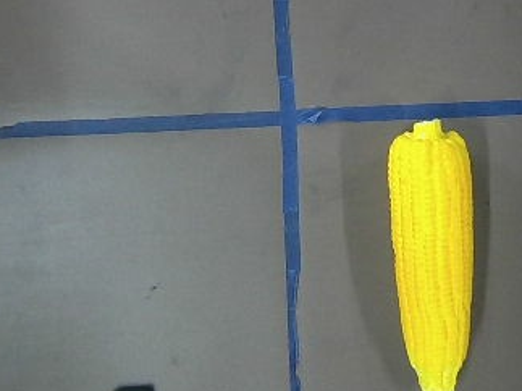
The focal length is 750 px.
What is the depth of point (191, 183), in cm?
48.7
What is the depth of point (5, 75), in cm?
47.6
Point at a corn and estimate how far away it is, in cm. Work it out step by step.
Pixel: (430, 178)
Opposite edges: (395, 268), (472, 263)
Span in the image = √((472 - 395)² + (268 - 263)²) = 77 px
Actual span ≈ 4.8 cm
Depth = focal length × actual span / span in the image = 750 × 4.8 / 77 = 46.8 cm
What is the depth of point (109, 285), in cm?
49.4
